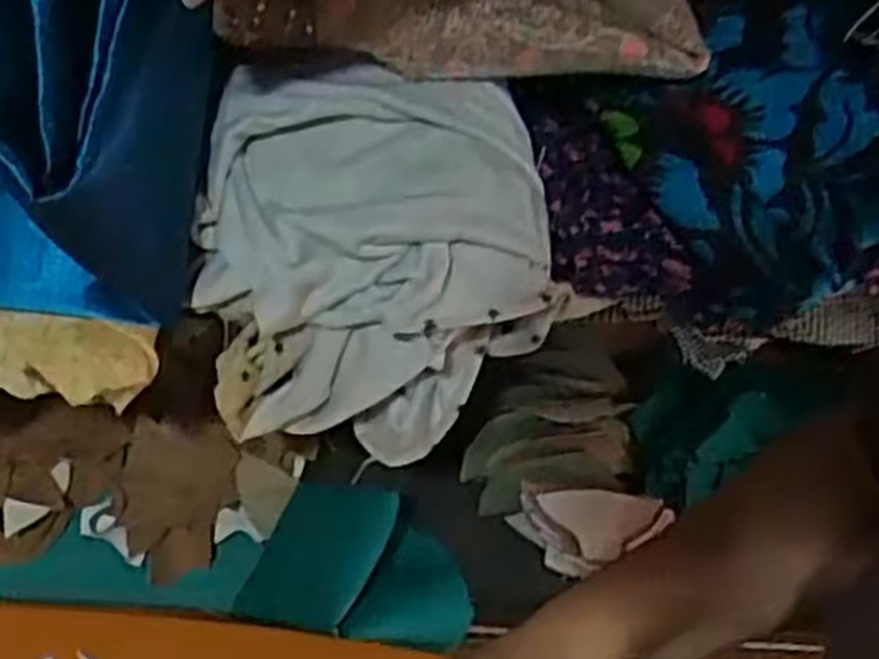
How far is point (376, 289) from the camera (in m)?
0.473
